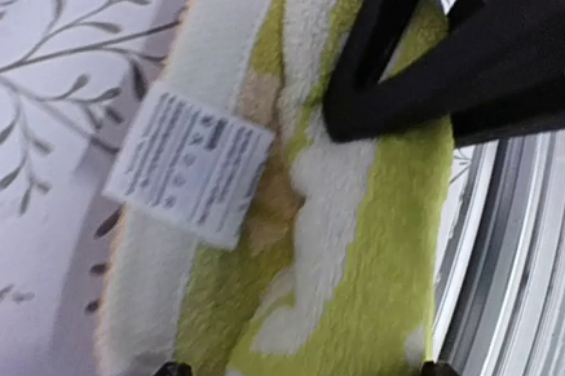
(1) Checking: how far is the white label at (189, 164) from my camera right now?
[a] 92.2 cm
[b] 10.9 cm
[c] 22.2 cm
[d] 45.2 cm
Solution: b
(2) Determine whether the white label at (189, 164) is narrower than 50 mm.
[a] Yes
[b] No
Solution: a
